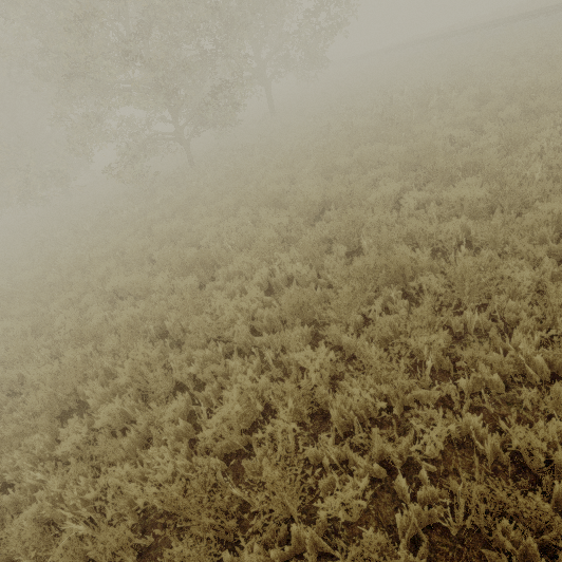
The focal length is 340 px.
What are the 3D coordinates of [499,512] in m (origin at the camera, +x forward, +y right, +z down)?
(2.77, 1.62, 1.72)

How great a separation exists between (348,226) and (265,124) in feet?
51.1

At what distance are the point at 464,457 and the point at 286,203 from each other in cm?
727

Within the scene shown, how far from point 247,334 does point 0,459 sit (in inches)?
147

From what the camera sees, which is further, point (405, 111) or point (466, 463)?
point (405, 111)

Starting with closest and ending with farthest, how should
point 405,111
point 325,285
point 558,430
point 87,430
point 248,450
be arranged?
point 558,430, point 248,450, point 87,430, point 325,285, point 405,111

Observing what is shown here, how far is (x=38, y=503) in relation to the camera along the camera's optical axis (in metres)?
4.00

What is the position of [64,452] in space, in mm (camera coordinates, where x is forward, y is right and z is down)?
(4404, -2832, 2226)

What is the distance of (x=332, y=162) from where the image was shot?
10136mm

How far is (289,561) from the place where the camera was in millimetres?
3138

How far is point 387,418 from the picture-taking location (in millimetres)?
3851

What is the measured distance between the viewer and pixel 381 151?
10.2 metres

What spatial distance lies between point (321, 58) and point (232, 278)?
20772 mm

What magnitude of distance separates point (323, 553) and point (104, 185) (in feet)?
74.4

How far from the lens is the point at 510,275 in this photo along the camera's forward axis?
187 inches

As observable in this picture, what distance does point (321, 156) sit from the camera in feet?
34.5

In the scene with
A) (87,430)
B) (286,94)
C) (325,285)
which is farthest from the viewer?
(286,94)

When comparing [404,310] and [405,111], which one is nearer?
[404,310]

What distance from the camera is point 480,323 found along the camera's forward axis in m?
4.44

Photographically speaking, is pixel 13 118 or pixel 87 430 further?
pixel 13 118

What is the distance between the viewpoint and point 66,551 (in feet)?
11.2

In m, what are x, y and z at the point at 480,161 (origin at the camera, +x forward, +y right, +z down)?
(7.19, 4.14, -2.54)
